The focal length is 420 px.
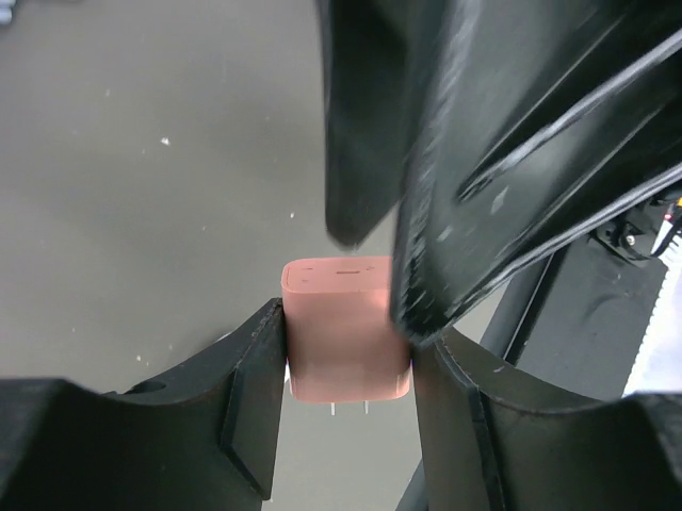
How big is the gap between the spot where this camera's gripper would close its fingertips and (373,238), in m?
0.199

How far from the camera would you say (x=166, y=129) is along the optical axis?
30.7cm

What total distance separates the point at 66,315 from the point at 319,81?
10.14 inches

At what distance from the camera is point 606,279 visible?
405 mm

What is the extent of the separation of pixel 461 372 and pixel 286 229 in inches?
10.04

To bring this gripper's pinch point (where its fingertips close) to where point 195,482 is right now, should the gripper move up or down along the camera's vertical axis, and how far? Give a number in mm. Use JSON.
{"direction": "down", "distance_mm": 17}

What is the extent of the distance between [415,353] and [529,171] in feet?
0.236

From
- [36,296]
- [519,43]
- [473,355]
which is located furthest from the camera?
[36,296]

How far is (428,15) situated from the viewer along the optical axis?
0.211ft

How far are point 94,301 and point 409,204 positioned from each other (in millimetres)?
277

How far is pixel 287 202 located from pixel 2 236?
0.622 ft

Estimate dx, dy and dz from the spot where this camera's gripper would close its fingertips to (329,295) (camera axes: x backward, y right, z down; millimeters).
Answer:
(25, -6, -7)

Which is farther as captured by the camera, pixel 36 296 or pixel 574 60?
pixel 36 296

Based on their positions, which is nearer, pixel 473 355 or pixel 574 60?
pixel 574 60

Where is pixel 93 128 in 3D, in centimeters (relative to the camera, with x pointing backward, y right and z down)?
(-29.2, -18.0, -9.1)

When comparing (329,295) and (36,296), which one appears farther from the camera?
(36,296)

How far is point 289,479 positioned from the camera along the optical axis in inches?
11.92

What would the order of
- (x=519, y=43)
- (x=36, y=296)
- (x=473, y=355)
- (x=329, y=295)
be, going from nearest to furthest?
(x=519, y=43), (x=473, y=355), (x=329, y=295), (x=36, y=296)

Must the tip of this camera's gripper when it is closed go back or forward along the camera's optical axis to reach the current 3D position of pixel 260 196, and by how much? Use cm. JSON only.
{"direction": "forward", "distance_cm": 17.2}

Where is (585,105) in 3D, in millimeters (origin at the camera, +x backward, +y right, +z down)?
(-71, 41, -26)

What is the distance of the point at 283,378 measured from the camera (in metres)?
0.131

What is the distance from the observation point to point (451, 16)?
60mm

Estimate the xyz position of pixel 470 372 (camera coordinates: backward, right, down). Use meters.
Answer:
(-0.083, 0.025, 0.023)

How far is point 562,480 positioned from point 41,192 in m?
0.334

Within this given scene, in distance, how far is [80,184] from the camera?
0.938 feet

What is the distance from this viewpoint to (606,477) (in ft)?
0.129

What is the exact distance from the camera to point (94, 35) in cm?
29.9
